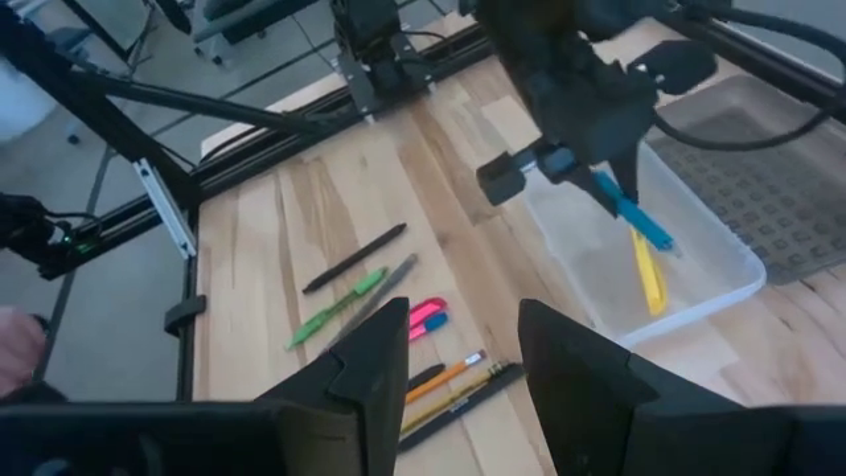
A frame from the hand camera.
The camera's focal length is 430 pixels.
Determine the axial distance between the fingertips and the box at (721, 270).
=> about 24.0 cm
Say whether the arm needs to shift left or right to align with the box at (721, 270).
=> right
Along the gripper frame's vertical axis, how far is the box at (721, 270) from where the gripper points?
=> down by 9.8 cm
